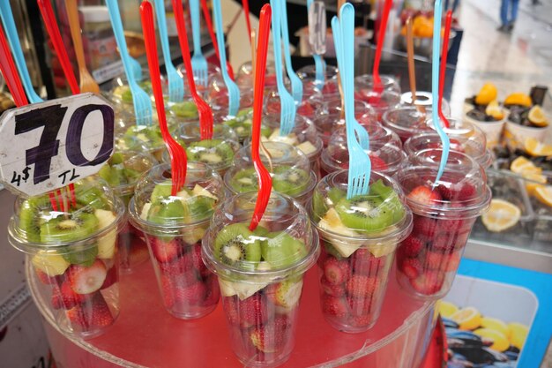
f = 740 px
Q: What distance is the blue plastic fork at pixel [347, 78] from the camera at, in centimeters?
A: 57.3 centimeters
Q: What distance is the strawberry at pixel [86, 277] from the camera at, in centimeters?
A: 58.6 centimeters
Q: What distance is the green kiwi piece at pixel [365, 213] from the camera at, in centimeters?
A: 57.5 centimeters
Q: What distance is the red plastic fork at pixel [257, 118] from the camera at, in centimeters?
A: 55.3 centimeters
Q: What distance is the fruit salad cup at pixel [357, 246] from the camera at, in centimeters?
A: 57.0 centimeters
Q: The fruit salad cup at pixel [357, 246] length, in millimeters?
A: 128 millimeters
